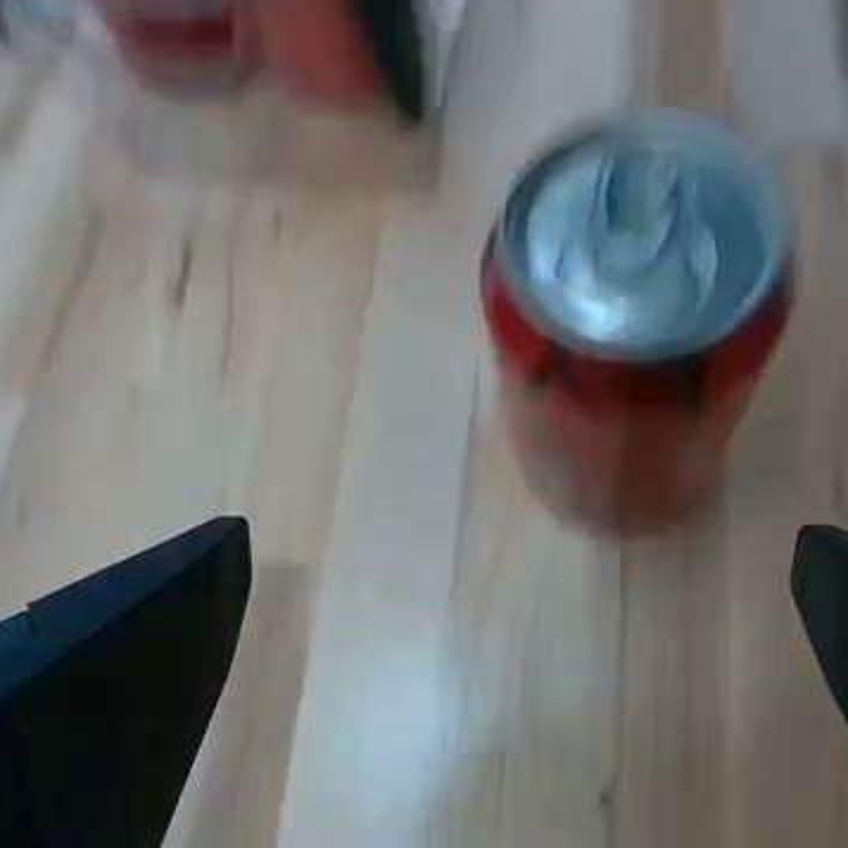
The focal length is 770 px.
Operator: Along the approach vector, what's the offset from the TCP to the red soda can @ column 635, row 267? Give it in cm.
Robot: 5.1 cm
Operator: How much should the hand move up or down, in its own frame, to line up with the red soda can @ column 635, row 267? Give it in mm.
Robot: 34 mm up
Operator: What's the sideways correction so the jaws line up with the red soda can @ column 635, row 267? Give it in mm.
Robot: 24 mm right
